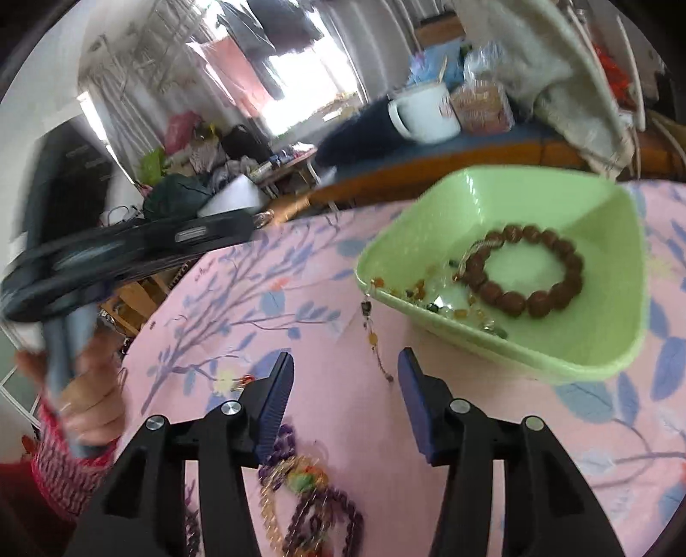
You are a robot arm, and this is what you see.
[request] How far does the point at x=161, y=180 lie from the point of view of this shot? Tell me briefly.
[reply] Depth: 133.5 centimetres.
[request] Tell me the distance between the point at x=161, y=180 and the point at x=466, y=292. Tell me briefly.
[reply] Straight line: 191.4 centimetres.
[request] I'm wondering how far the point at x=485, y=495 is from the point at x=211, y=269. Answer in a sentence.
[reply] It's about 60.9 centimetres.
